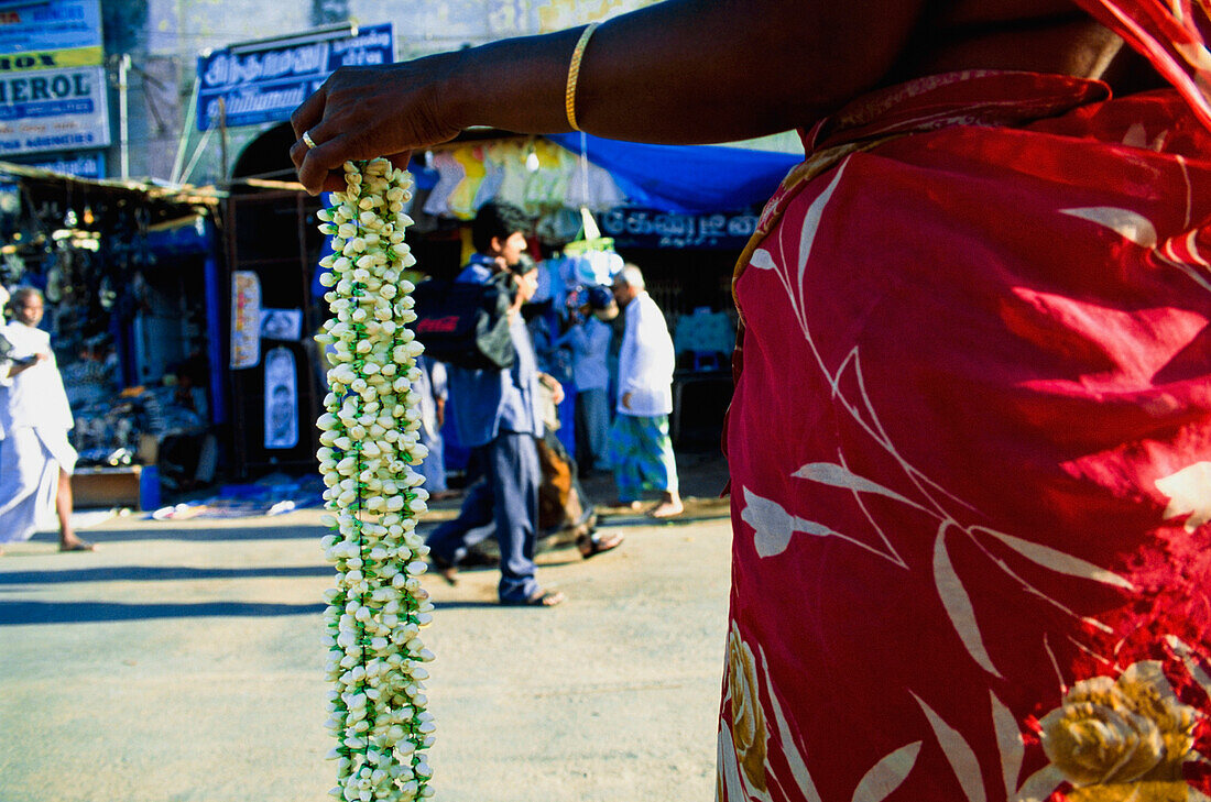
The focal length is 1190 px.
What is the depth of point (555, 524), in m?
5.853
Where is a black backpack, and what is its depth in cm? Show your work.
Position in the image: (467, 322)
Opposite edges: (412, 296), (512, 341)
Size in pixels = sqrt((512 - 412)^2 + (341 - 296)^2) = 110 px
True size ≈ 46.2 cm
Depth = focal length * true size / size in pixels = 1190 * 46.2 / 110 = 499.8 cm
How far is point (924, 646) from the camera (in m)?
2.091
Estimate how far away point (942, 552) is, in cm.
208.4
